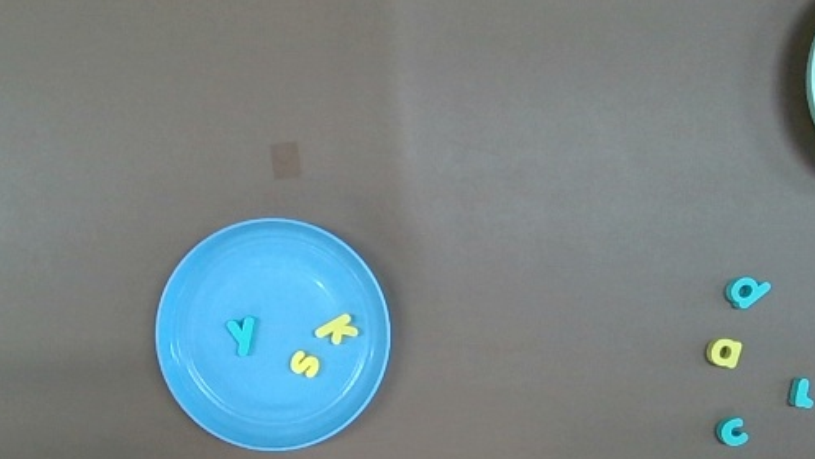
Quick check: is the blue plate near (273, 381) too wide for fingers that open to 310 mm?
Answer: No
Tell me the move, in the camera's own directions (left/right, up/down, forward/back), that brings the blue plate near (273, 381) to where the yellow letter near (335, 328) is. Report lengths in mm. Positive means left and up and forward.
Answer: (-54, 46, -8)
